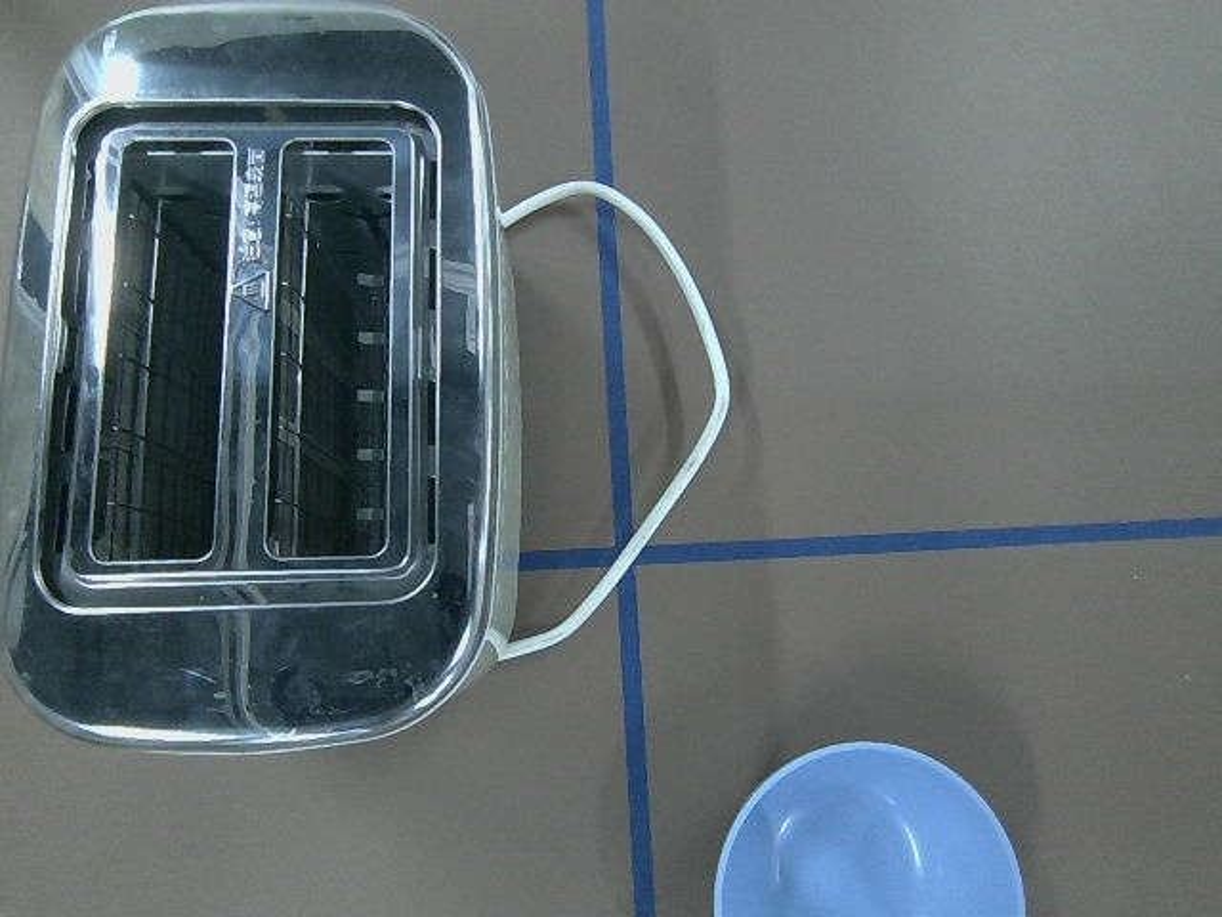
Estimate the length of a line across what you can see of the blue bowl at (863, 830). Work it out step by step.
Real span ≈ 12.1 cm
Edges: (730, 830), (1003, 830)
Span in pixels = 1003 - 730 = 273 px
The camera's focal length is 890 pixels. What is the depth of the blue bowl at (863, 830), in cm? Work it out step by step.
Depth = focal length × real span / span in pixels = 890 × 12.1 / 273 = 39.4 cm
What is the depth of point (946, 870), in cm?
42.0
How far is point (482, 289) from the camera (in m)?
0.29
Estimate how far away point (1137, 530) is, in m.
0.47
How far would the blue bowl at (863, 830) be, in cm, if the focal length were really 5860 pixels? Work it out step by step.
Depth = focal length × real span / span in pixels = 5860 × 12.1 / 273 = 259.7 cm
